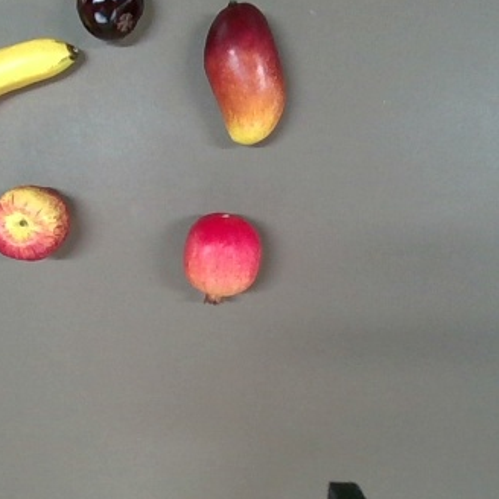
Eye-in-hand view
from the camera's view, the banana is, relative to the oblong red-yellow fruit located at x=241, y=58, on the left.
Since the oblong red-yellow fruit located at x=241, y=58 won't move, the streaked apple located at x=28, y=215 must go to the right in the image to meet it.
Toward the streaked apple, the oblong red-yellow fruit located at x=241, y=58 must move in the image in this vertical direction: down.
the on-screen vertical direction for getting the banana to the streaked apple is down
